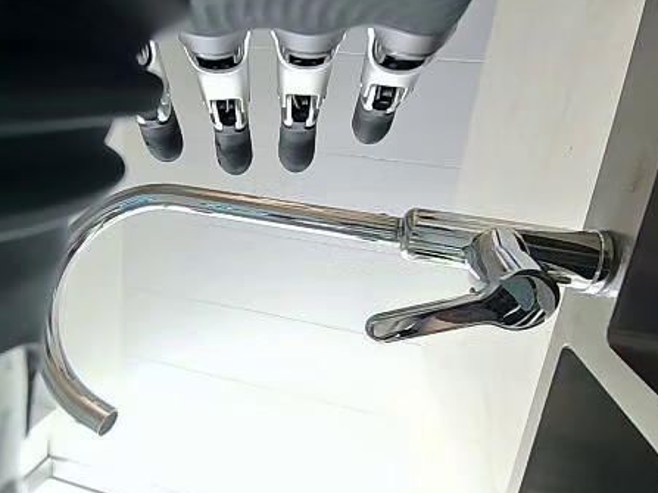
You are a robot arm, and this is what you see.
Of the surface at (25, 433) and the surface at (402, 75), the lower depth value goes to the surface at (25, 433).
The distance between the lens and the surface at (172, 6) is 6.0cm.
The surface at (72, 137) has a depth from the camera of 5.6cm.
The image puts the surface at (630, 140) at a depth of 35.2cm.
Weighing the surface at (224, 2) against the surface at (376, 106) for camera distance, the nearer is the surface at (224, 2).
